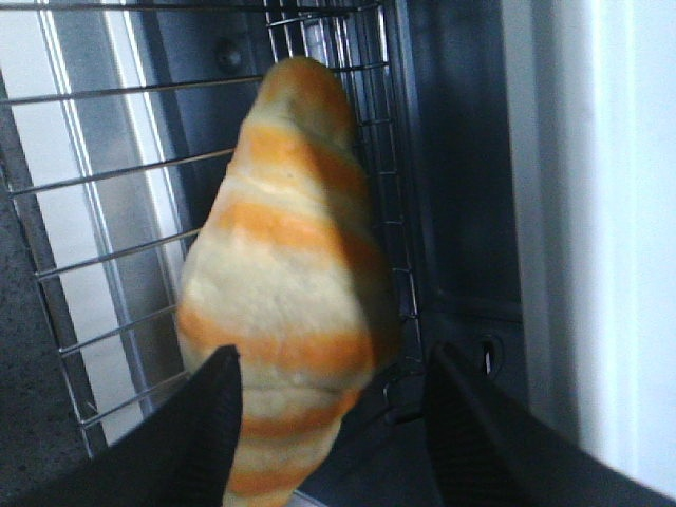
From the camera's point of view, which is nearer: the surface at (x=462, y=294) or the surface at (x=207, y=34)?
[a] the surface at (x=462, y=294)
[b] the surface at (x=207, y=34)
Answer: b
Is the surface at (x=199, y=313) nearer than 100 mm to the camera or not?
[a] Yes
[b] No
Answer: b
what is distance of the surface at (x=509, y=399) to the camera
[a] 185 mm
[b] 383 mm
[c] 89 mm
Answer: c
